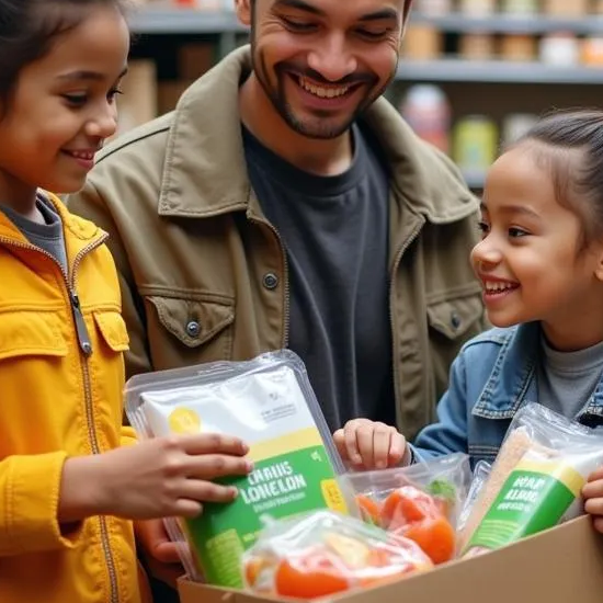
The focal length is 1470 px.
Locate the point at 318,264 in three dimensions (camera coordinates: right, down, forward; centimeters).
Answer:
(2, -5, 207)

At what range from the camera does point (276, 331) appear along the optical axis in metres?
2.01

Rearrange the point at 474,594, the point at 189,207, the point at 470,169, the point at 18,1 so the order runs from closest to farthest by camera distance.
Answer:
the point at 474,594, the point at 18,1, the point at 189,207, the point at 470,169

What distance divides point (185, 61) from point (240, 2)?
224 cm

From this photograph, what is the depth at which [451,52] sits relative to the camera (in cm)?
752

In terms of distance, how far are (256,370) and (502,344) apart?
0.45m

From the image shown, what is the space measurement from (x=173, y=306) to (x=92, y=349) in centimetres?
44

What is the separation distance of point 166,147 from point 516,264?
2.03 feet

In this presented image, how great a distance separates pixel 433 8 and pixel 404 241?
5058 millimetres

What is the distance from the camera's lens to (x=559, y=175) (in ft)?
5.34

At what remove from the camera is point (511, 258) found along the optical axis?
160 centimetres

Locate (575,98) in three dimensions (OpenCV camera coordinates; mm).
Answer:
(1382, -1027, 7413)

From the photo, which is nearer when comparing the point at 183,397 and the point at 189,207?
the point at 183,397

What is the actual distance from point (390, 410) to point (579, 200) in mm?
603

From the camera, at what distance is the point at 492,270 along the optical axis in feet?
5.27

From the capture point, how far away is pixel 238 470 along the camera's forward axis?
1268mm

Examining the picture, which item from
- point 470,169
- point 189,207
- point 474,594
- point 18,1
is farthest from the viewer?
point 470,169

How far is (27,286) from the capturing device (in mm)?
1470

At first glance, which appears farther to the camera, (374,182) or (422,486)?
(374,182)

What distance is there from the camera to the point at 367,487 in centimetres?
144

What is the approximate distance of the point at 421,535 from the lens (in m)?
1.30

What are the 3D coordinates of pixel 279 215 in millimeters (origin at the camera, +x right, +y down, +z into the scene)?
(-31, -120, 2064)

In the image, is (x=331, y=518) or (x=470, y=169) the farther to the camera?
(x=470, y=169)
